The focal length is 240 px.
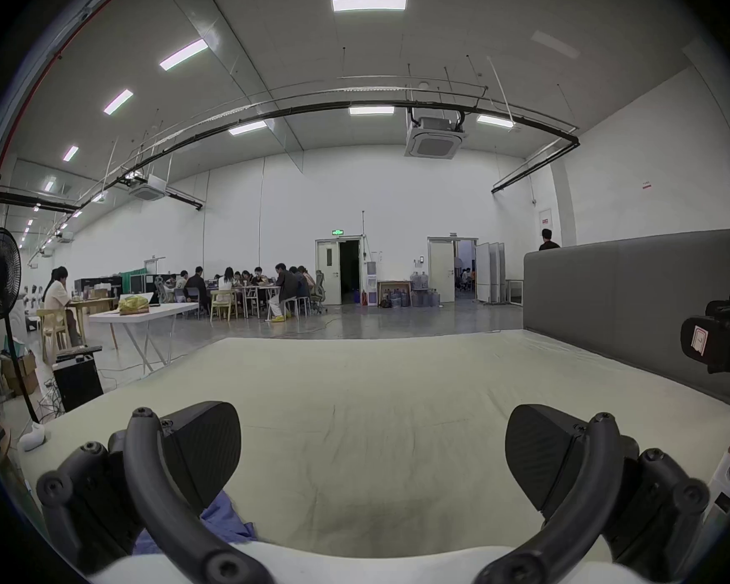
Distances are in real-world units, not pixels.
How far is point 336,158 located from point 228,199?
4101 millimetres

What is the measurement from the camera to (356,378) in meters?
0.820

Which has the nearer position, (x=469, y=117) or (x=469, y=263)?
(x=469, y=117)

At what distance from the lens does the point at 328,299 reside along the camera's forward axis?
24.579ft

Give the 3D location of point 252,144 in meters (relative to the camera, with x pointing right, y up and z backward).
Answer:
(-3.724, 4.786, -6.231)

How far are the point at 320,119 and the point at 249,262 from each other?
5045 millimetres

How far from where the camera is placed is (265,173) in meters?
7.222

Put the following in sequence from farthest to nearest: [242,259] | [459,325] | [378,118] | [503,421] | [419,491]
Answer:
[242,259], [378,118], [459,325], [503,421], [419,491]

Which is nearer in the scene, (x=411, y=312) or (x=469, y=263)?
(x=411, y=312)

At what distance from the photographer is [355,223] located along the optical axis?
23.926ft

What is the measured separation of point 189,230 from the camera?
731.2cm

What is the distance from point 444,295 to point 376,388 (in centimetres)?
704.6

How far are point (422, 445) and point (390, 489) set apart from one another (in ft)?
0.467

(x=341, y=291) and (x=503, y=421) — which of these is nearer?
(x=503, y=421)

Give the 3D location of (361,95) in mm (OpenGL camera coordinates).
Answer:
(-138, 4670, -4368)

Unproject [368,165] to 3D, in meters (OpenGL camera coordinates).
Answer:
(0.096, 4.190, -7.162)

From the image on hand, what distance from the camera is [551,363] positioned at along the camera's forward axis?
741mm

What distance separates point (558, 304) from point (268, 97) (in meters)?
6.554

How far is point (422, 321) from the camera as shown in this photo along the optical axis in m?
4.788

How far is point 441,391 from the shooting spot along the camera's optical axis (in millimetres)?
675

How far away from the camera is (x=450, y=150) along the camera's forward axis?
3867 mm

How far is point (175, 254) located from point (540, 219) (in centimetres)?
1379.6

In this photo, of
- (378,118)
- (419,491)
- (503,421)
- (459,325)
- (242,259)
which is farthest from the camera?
(242,259)
